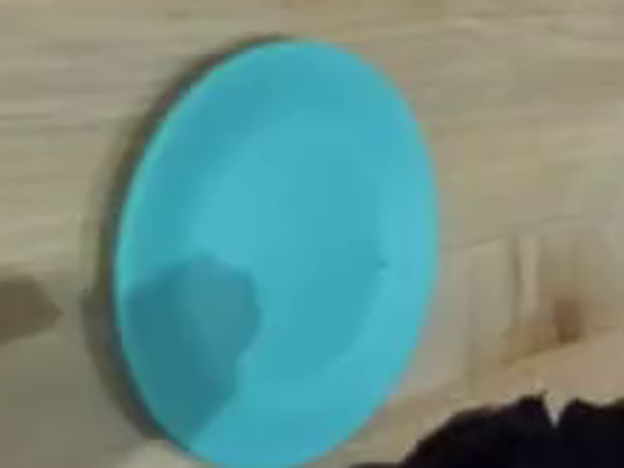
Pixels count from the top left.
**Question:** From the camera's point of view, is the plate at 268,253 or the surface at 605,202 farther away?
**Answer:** the surface at 605,202

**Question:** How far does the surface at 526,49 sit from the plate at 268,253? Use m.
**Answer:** About 0.130 meters.

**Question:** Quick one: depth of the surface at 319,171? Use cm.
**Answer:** That's 28.2 centimeters.

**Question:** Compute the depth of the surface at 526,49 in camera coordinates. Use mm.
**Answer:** 349 millimeters or so.

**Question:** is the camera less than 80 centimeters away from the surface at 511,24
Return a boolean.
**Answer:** true

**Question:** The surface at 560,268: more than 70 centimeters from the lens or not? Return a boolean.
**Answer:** false

